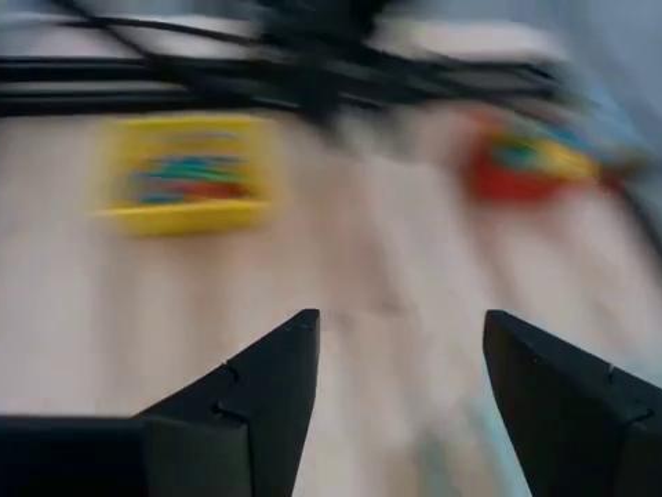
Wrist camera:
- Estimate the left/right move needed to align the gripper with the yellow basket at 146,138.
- 23.0 centimetres to the left.
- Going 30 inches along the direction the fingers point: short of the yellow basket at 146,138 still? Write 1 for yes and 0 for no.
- 0
